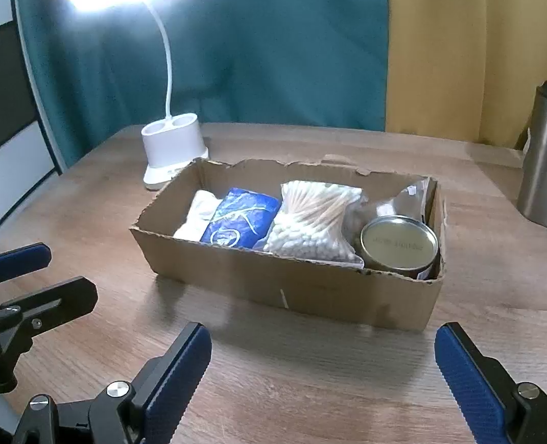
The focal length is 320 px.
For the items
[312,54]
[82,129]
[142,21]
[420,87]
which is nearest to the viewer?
[420,87]

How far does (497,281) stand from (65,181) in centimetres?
70.6

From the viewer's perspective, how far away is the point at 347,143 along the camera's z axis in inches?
18.64

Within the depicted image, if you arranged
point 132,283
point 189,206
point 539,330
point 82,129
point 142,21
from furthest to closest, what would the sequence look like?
point 82,129, point 142,21, point 189,206, point 132,283, point 539,330

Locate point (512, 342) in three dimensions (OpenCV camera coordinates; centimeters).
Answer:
(18.4, 9.5, 18.1)

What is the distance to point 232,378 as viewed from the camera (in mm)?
209

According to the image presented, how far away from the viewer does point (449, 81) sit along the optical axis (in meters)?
0.39

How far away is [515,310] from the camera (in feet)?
0.66

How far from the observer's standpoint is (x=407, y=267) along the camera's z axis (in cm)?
18.2

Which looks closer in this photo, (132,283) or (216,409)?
(216,409)

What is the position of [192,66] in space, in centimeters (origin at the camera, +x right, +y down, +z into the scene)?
(-16.4, -29.4, 53.6)

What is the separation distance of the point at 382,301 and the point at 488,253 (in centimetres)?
15.4

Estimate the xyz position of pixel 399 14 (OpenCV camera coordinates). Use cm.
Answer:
(16.3, -30.1, 35.0)

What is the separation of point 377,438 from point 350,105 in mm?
478

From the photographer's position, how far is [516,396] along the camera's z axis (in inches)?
2.11

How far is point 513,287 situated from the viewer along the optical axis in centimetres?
21.9

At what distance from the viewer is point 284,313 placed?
24.8 centimetres

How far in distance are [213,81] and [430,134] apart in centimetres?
40.3

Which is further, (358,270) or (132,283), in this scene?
(132,283)

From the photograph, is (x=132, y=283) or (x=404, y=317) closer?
(x=404, y=317)

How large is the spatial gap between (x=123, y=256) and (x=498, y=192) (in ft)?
1.53

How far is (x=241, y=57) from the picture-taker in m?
0.49

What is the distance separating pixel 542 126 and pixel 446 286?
0.20 m
